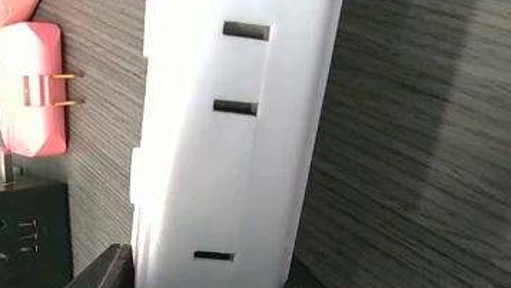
In this image, how far are the gripper's fingertips from the long white plastic power strip near x=241, y=63?
6.7 cm
